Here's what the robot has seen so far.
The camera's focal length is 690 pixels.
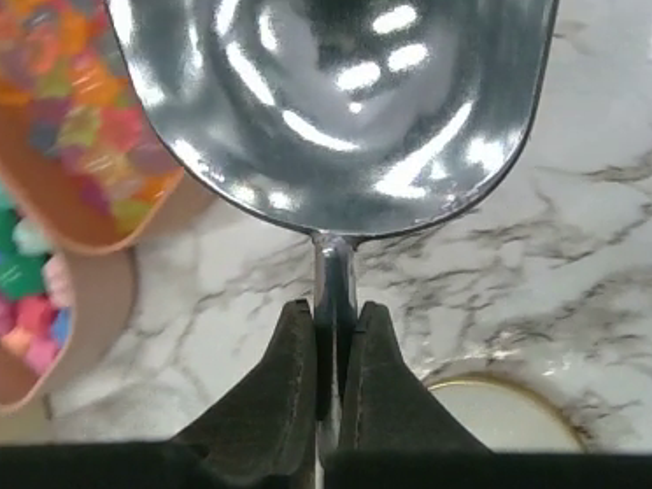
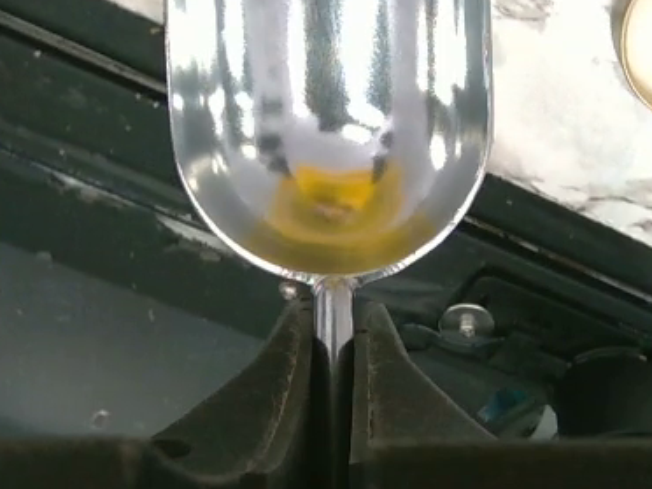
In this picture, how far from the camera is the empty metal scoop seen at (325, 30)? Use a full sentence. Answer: In camera coordinates, the empty metal scoop seen at (325, 30) has a depth of 4 in.
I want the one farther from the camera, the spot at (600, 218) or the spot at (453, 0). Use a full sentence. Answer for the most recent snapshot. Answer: Depth comparison of the spot at (600, 218) and the spot at (453, 0): the farther is the spot at (600, 218).
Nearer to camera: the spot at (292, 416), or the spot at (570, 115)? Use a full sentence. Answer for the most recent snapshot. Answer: Of the spot at (292, 416) and the spot at (570, 115), the one in front from the camera's view is the spot at (292, 416).
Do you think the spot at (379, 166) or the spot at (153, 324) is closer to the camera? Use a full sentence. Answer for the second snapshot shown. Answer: Between the spot at (153, 324) and the spot at (379, 166), the nearer to the camera turns out to be the spot at (379, 166).
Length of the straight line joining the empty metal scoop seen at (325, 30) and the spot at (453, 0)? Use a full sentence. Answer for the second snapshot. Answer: A straight line from the empty metal scoop seen at (325, 30) to the spot at (453, 0) would be 1 in long.
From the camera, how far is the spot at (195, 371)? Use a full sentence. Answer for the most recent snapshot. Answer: The spot at (195, 371) lies at roughly 17 in from the camera.
